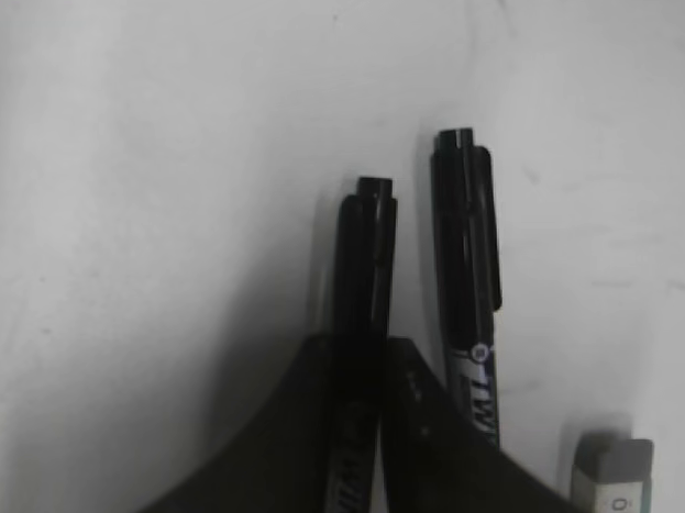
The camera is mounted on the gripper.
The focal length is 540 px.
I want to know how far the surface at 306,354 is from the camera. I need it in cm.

11.0cm

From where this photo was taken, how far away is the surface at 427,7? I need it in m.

0.114m

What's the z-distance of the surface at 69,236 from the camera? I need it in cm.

10.8cm

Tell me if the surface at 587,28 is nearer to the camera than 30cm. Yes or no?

Yes

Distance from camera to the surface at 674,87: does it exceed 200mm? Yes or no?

No

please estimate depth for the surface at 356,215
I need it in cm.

10.9cm

